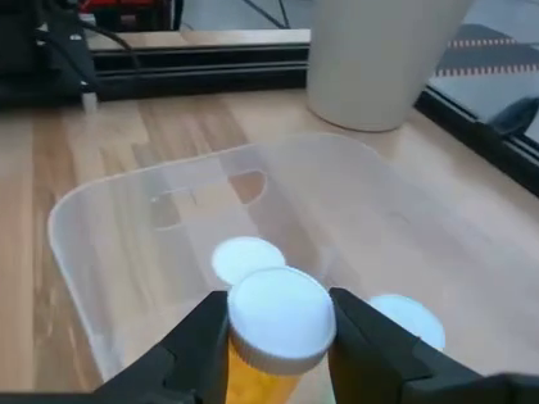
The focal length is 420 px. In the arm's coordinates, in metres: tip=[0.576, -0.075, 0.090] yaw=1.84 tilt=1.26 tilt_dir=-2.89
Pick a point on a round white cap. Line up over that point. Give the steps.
Round white cap: pixel (277, 335)
Going straight down, the gripper lands at: (258, 302)
Gap right in the image ≈ 0.002 m
Gap up in the image ≈ -0.017 m
Image right, in the arm's axes = (cos(yaw), sin(yaw)) = (cos(1.84), sin(1.84)) = (-0.266, 0.964)
Image up, in the arm's axes = (-sin(yaw), cos(yaw)) = (-0.964, -0.266)
Move = gap right × image right + gap up × image up = 0.002 × (-0.266, 0.964) + (-0.017) × (-0.964, -0.266) = (0.016, 0.006) m
Target = tip + move = (0.576, -0.075) + (0.016, 0.006) = (0.592, -0.069) m
Distance to move = √(0.016² + 0.006²) = 0.017 m
Lined up before moving (within 0.02 m)? 0.017 < 0.02, so yes
